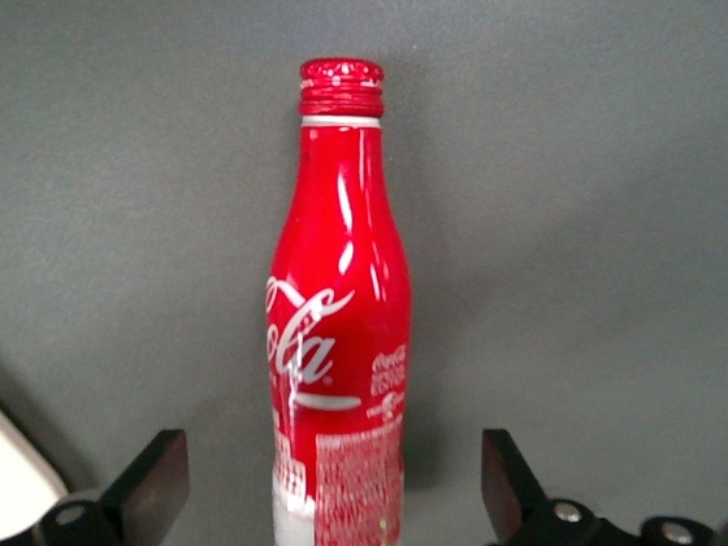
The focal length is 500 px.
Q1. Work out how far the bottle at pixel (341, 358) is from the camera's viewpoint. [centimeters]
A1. around 15.6 cm

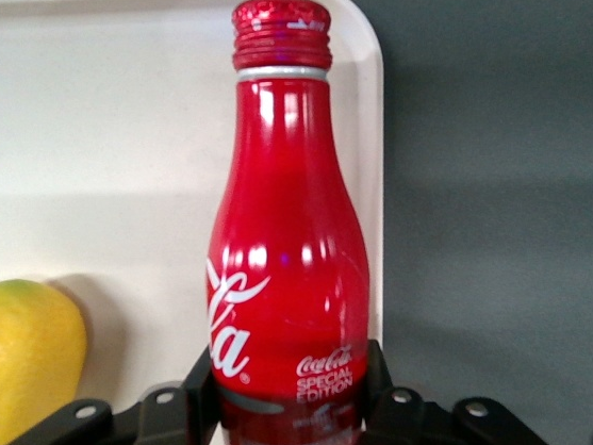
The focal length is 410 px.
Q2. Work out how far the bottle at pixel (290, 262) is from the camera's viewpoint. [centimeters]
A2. around 10.2 cm

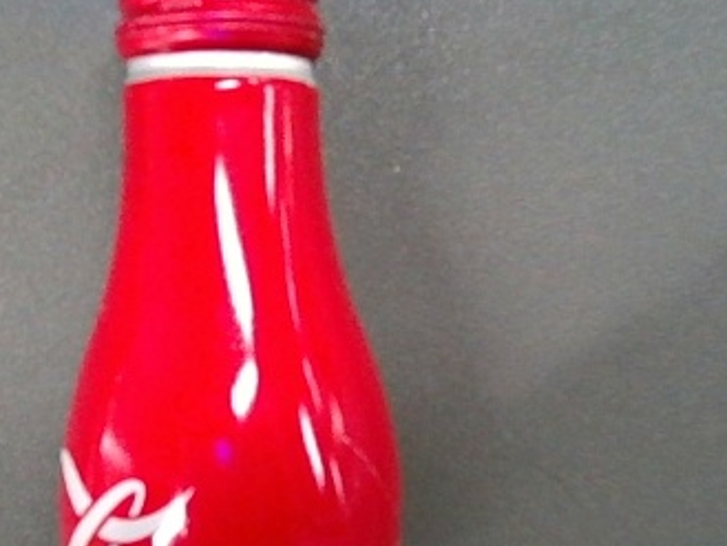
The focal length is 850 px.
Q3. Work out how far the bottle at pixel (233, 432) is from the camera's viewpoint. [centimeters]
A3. around 9.9 cm

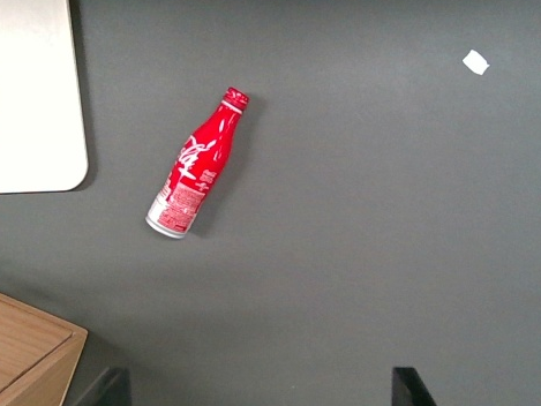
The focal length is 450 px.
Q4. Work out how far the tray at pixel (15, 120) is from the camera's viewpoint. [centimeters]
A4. around 56.8 cm

